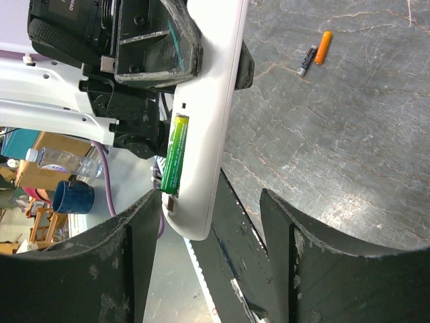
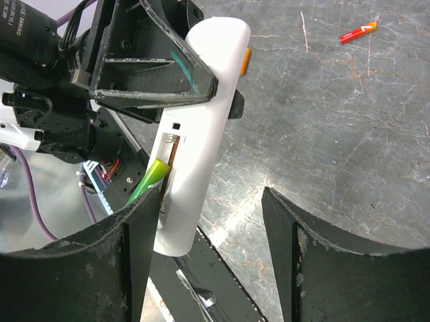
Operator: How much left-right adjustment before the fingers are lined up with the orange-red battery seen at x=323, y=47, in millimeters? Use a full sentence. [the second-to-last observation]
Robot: The arm's lateral step to align the jaws with the orange-red battery seen at x=323, y=47 is 150 mm right.
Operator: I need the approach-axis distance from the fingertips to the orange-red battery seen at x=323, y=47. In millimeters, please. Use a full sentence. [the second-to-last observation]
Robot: Looking down the gripper's axis, the fingertips are behind the orange-red battery seen at x=323, y=47 by 251 mm.
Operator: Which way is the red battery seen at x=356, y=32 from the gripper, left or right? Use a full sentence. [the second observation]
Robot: The red battery seen at x=356, y=32 is positioned to the gripper's right.
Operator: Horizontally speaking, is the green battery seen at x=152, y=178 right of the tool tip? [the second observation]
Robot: No.
